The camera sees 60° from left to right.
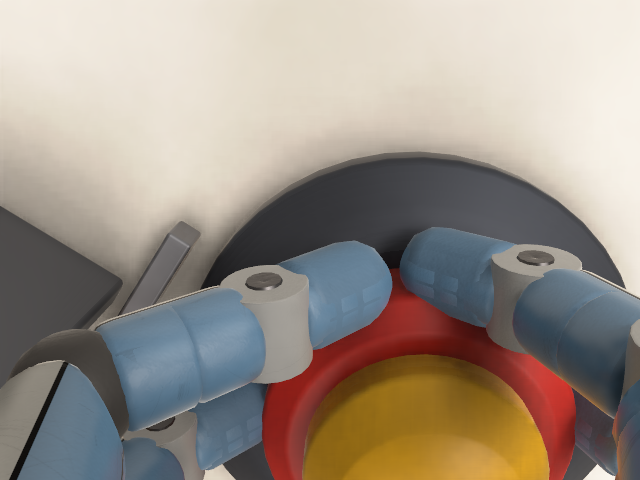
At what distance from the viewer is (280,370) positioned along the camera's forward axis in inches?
3.84

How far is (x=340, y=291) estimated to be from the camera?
0.103 m

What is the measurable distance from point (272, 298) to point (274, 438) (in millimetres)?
51

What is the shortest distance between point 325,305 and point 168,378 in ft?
0.101

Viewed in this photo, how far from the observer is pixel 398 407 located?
107 mm

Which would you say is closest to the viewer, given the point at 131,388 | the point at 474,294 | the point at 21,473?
the point at 21,473

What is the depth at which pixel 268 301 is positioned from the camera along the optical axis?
0.304ft

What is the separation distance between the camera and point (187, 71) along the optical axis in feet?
0.462

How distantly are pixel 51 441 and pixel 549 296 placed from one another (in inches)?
3.02

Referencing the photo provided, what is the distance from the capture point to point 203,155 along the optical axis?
148 millimetres

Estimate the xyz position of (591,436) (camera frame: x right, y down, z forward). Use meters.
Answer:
(0.060, 0.043, 0.121)

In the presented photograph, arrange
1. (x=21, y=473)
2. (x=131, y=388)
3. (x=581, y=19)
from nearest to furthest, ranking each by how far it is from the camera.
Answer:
(x=21, y=473), (x=131, y=388), (x=581, y=19)

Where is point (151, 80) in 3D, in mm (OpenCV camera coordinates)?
(-43, -41, 142)

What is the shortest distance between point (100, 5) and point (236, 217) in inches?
2.46

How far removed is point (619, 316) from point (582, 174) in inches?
2.83

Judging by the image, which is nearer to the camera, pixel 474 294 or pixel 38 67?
pixel 474 294

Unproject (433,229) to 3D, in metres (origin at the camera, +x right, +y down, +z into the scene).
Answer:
(0.025, -0.002, 0.120)

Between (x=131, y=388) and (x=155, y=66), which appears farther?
(x=155, y=66)

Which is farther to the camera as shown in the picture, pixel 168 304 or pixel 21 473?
pixel 168 304

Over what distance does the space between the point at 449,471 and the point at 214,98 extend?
4.04 inches

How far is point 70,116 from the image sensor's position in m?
0.146

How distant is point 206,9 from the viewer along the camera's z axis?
13.6cm

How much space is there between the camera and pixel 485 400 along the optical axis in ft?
0.353
